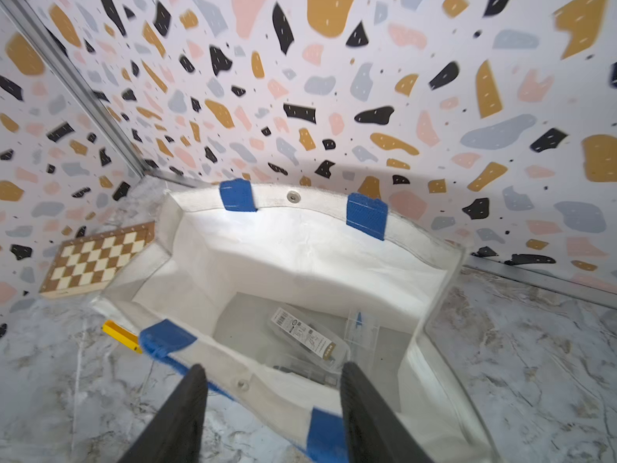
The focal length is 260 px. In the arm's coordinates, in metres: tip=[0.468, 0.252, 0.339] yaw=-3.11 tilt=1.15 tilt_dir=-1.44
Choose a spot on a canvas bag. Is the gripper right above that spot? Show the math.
Canvas bag: at (312, 249)
Where the gripper would land: (308, 413)
Offset right in the picture ≈ 0.009 m
Offset up in the picture ≈ 0.168 m
Picture right, in the arm's axes = (cos(yaw), sin(yaw)) = (cos(-3.11), sin(-3.11)) = (-1.000, -0.032)
Picture up, in the arm's axes = (-sin(yaw), cos(yaw)) = (0.032, -1.000)
Move = offset right · picture right + offset up · picture up = 0.009 · (-1.000, -0.032) + 0.168 · (0.032, -1.000) = (-0.004, -0.168) m
Target = tip + move = (0.468, 0.252) + (-0.004, -0.168) = (0.464, 0.084) m
Distance to move = √((-0.004)² + (-0.168)²) = 0.168 m
Lined up (within 0.02 m)? 0.168 ≥ 0.02, so no
